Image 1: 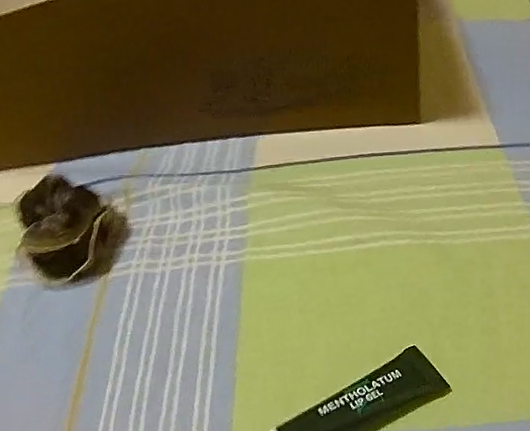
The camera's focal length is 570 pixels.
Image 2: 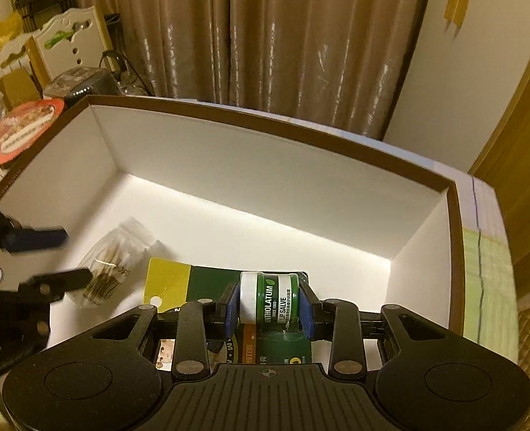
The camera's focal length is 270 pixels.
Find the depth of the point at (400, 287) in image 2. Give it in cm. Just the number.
19.1
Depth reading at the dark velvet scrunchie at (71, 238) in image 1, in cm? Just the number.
28.8
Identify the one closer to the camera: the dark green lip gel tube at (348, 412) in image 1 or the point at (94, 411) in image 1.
dark green lip gel tube at (348, 412) in image 1
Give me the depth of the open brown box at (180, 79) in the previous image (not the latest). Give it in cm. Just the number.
34.0
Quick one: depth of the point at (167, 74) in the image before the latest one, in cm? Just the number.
33.8
